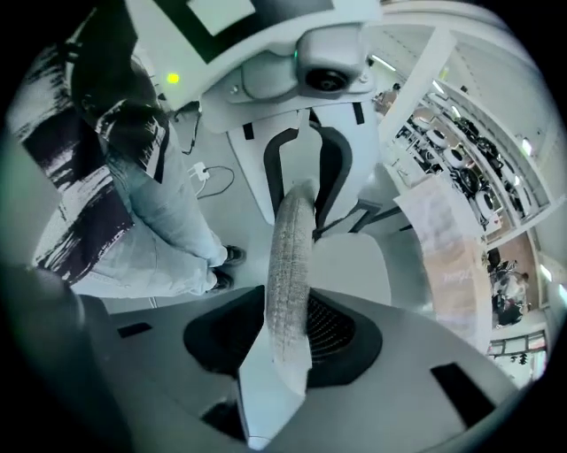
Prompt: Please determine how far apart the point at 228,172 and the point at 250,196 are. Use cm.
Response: 35.2 cm

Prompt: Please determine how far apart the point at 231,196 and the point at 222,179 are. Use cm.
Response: 22.3 cm

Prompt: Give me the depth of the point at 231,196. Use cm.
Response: 107.8 cm

